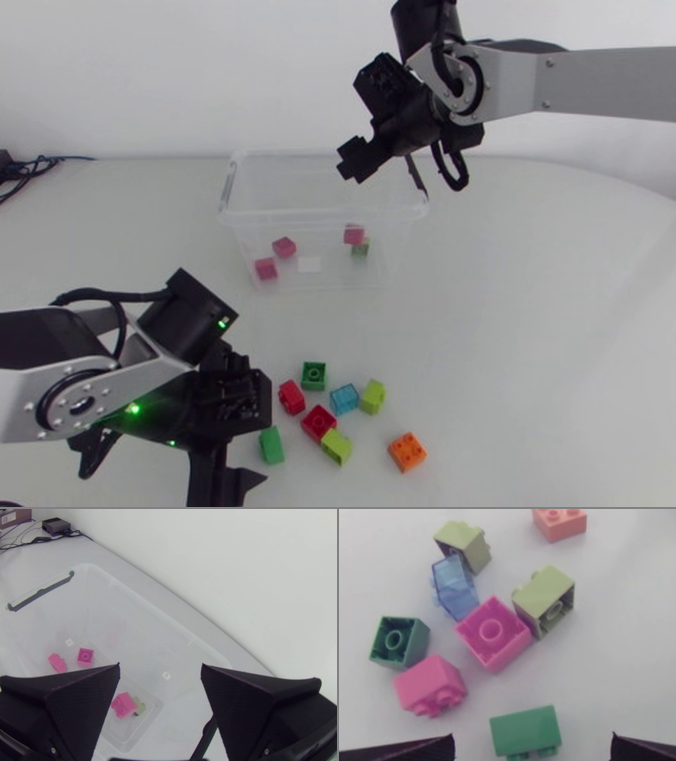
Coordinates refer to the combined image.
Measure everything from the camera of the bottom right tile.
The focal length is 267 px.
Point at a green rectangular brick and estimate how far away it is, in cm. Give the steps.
Pixel: (524, 735)
Edge pixels: (492, 742), (558, 728)
Apparent size = √((558 - 492)² + (742 - 728)²) = 67 px
Actual size ≈ 3.1 cm
Depth = focal length × actual size / apparent size = 267 × 3.1 / 67 = 12.4 cm
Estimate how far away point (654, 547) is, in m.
0.17
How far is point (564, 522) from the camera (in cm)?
16.6
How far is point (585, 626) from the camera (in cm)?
16.4
